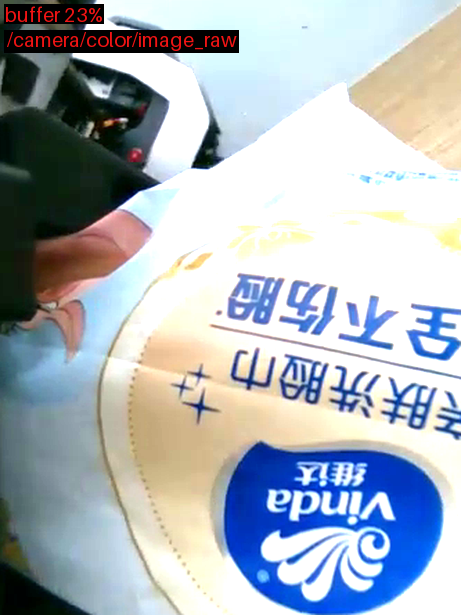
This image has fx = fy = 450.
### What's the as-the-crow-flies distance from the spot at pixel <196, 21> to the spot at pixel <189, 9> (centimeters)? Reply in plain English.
I get 5 cm.

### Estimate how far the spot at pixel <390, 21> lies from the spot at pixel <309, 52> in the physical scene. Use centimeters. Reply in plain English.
It comes to 21 cm.

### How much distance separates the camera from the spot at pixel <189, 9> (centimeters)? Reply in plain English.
The camera is 123 cm from the spot at pixel <189, 9>.

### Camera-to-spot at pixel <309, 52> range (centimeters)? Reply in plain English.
Estimated at 118 cm.

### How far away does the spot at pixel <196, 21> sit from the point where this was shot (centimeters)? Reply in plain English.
It's roughly 122 cm from the lens.

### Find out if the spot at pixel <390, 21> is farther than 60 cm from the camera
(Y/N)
Y.

